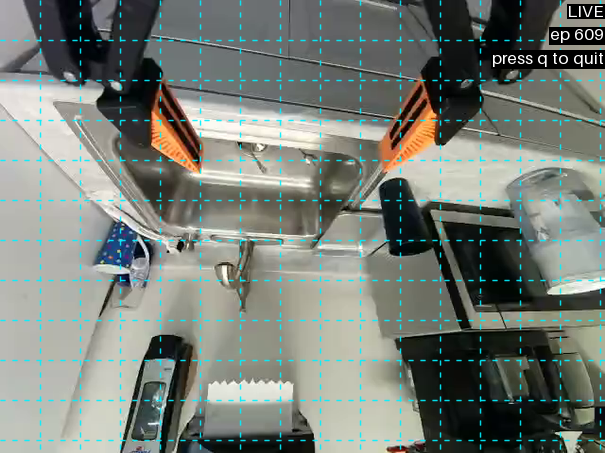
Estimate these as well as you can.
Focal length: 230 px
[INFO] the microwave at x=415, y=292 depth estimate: 62.2cm
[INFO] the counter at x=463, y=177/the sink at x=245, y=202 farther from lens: The sink
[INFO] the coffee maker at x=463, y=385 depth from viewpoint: 53.8cm
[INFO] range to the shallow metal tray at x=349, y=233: 77.9cm
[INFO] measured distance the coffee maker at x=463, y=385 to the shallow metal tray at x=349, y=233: 48.5cm
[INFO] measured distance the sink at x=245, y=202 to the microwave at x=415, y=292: 61.0cm
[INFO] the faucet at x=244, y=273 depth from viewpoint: 73.9cm
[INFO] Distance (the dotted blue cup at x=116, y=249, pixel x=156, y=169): 26.3cm
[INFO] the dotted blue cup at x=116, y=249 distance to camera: 65.2cm
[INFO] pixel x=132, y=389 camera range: 65.1cm
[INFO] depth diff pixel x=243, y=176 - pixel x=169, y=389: 23.6cm
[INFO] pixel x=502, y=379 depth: 54.1cm
